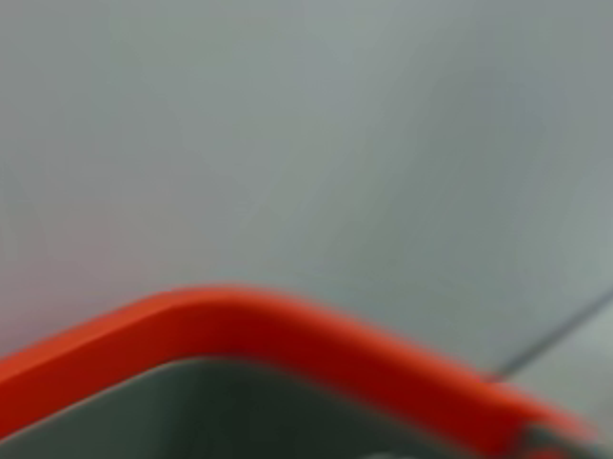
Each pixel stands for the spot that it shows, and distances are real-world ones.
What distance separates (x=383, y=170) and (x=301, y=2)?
0.104 meters

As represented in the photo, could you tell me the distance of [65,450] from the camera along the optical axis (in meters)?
0.355

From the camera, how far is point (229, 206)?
1.410ft

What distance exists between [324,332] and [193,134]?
0.083m

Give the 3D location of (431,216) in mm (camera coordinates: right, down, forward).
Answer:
(57, -6, 543)

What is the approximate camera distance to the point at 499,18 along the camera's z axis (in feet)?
1.713

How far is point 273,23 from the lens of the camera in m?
0.410

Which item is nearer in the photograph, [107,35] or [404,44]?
[107,35]

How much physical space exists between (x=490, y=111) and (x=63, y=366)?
0.276 meters

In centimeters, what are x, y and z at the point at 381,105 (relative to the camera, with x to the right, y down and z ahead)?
(3.1, -5.1, 47.9)

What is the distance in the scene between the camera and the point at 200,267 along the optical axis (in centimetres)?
43.0

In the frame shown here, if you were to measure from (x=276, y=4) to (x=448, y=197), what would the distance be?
171 mm

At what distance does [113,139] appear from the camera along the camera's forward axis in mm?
372

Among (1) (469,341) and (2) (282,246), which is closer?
(2) (282,246)

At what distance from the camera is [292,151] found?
0.445 metres

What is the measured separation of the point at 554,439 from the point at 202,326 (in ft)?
0.377

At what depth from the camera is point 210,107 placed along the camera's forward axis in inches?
15.77

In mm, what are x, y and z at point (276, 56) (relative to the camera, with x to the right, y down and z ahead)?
(-11, -62, 417)

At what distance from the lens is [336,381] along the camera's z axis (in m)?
0.384

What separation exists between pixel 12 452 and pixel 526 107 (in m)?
0.328

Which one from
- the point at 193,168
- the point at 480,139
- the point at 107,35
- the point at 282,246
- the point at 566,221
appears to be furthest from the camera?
the point at 566,221

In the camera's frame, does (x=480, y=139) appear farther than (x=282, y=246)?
Yes

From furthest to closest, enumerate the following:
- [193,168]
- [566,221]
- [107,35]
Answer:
[566,221] → [193,168] → [107,35]
